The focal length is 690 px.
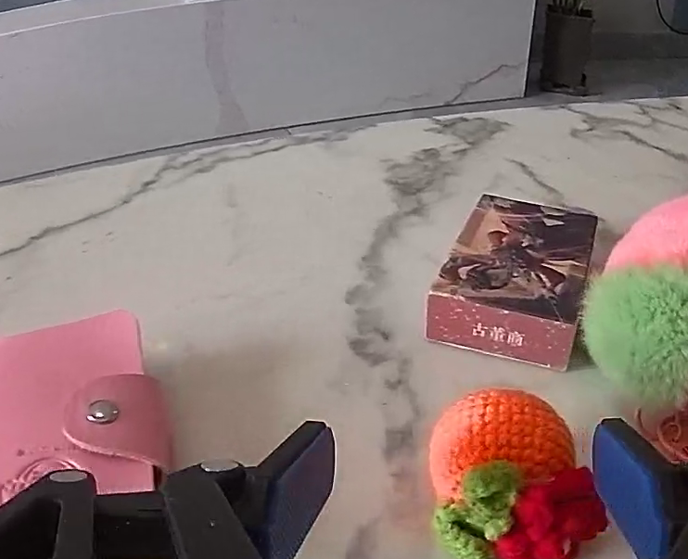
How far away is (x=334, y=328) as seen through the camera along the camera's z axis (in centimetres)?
27.2

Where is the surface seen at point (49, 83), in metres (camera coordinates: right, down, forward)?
(-0.591, -0.373, 1.239)

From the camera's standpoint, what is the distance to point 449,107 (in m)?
1.59

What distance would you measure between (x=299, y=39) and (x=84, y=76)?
447mm

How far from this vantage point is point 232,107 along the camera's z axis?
141.1cm

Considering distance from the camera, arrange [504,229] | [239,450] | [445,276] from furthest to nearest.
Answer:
[504,229]
[445,276]
[239,450]

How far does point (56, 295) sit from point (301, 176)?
15.4 cm

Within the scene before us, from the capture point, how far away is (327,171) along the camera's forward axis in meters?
0.39

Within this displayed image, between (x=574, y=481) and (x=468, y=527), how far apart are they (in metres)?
0.03

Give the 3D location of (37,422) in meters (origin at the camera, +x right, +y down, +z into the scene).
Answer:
(-0.098, 0.044, 0.200)

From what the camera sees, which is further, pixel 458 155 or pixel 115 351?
pixel 458 155

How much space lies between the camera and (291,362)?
256 millimetres

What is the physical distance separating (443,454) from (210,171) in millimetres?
255

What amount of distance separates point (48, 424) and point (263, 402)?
2.98 inches

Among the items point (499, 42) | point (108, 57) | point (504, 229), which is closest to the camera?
point (504, 229)

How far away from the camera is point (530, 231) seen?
28.4cm

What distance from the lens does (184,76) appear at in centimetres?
133.8

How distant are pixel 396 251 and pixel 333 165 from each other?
0.10 m

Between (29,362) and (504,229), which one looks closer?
(29,362)

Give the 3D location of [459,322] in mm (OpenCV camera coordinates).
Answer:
(42, 16, 252)

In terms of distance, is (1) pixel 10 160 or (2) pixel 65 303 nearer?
(2) pixel 65 303

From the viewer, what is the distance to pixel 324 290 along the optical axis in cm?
29.3

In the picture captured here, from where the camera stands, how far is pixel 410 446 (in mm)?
220
